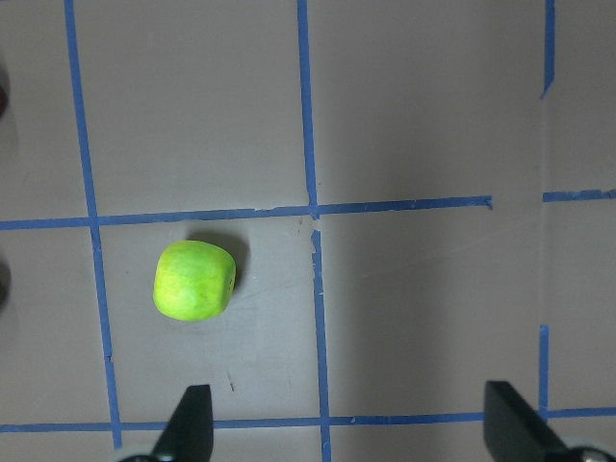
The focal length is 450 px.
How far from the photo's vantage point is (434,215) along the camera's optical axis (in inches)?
18.31

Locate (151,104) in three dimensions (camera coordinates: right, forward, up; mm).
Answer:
(-165, 462, 133)

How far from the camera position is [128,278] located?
489 millimetres

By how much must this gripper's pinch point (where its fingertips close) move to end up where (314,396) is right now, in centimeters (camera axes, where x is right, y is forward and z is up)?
(-0.8, 33.6, -12.4)

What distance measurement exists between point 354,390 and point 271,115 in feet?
1.018

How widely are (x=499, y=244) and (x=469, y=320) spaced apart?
3.38 inches

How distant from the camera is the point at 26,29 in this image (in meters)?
0.457

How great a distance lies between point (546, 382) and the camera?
0.482 m

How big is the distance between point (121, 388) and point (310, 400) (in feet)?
0.703

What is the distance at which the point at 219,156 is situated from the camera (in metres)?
0.467

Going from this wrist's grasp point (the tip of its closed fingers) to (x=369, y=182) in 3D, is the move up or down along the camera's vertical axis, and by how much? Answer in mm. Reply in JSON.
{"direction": "up", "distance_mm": 110}

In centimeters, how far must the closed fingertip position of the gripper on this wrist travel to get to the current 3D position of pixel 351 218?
31.9

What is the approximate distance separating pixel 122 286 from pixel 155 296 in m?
0.093

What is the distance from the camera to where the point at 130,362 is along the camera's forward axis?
19.73 inches

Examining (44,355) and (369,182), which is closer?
(369,182)

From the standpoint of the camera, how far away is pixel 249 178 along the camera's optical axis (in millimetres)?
469

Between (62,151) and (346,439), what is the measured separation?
1.447 ft

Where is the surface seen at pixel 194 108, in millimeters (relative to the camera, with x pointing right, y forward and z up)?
(-119, 461, 129)

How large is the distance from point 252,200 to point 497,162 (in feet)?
0.836

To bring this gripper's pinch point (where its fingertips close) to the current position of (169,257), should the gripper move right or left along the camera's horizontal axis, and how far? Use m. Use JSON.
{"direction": "left", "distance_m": 0.144}

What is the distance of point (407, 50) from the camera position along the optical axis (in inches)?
17.53

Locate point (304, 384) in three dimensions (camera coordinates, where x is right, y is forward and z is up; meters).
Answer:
(-0.007, 0.495, -0.168)

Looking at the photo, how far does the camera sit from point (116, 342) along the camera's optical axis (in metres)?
0.499

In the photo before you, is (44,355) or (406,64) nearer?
(406,64)
